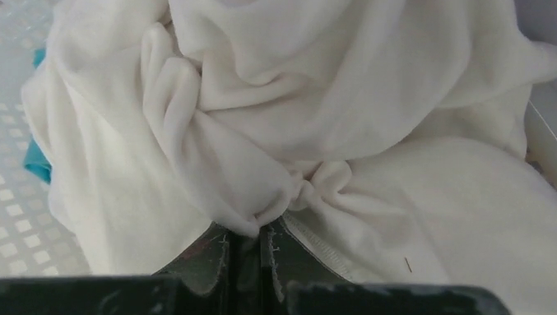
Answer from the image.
With the point at <221, 244> as zero, what's the depth of the point at <304, 21>? (in meters) Roughly is fine. Just the number.
0.02

Is the point at <323, 107> nearer the camera than the point at <31, 258> is?
yes

Find the depth of the point at <113, 165>. (in meters) Roughly is fine. Just the number.
0.13

How far is the point at <484, 62> from where the picture was taken? (in meters) Roughly is fine. Just the number.
0.15

What depth does the camera see the point at <129, 206> at? (in meters) Roughly is fine. Just the number.
0.13

